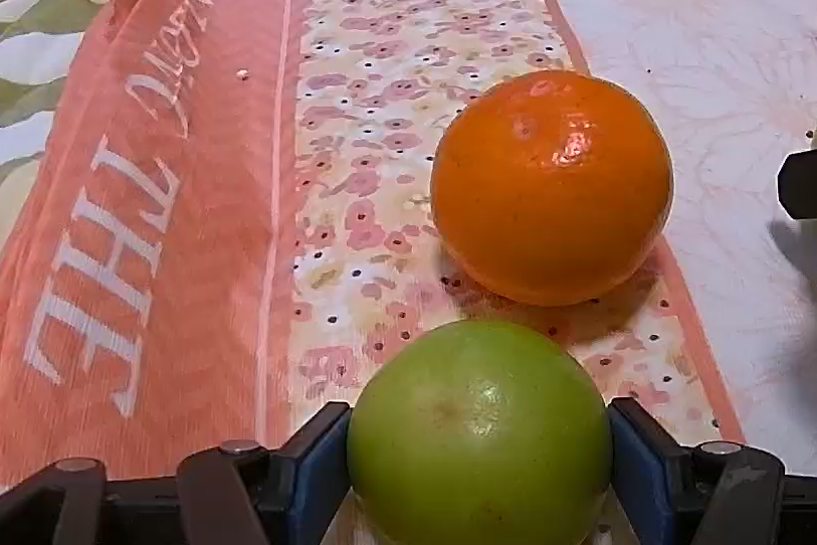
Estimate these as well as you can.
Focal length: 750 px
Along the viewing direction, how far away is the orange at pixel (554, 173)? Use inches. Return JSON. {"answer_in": 6.8}
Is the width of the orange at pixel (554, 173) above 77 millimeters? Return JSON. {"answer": false}
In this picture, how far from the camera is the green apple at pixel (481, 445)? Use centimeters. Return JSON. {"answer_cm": 12.1}
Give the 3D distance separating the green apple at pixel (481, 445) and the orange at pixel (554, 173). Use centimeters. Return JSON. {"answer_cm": 7.3}
